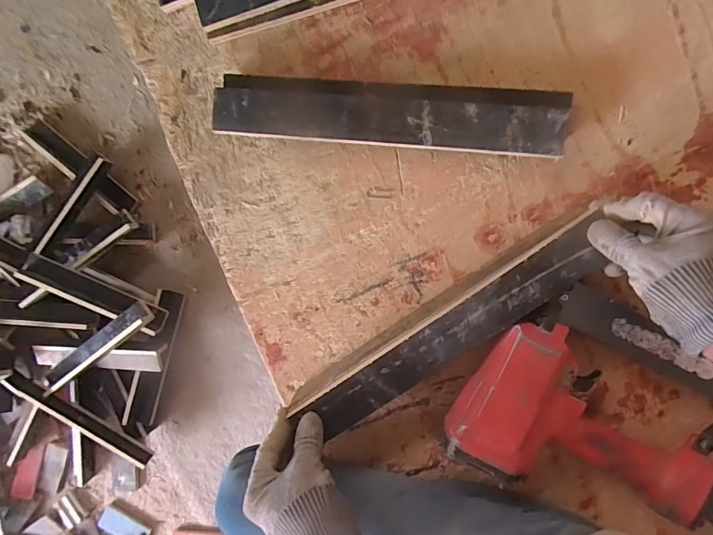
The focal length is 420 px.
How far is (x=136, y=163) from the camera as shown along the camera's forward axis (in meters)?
1.265

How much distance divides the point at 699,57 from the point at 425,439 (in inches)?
19.65

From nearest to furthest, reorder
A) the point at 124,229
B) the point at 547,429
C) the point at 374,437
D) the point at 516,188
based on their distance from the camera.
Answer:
the point at 547,429 < the point at 516,188 < the point at 374,437 < the point at 124,229

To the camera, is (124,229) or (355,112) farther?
(124,229)

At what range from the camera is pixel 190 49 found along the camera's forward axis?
510 mm

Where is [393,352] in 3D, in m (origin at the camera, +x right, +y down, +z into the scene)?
(0.038, 0.086, 0.422)

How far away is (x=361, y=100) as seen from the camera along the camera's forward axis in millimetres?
444

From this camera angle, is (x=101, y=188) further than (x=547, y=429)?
Yes

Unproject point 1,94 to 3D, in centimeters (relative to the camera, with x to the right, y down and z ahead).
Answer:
(-109.1, -53.4, 134.8)

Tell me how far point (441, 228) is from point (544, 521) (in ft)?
1.016

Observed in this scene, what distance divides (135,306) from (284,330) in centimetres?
78.9

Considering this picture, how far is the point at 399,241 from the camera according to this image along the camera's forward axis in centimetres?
47.4

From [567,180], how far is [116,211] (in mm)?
1240

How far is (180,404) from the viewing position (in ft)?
4.225

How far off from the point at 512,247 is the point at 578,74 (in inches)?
7.55

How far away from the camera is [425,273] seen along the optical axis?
1.550 feet

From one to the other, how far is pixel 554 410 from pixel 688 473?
0.135 meters

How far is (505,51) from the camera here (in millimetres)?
439

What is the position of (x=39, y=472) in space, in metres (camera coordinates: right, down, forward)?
(-0.993, 0.643, 1.364)

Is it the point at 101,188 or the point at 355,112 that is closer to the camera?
the point at 355,112

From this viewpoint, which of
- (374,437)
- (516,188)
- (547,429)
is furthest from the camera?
(374,437)

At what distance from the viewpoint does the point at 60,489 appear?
4.489ft

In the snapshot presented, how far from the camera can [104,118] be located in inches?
50.53
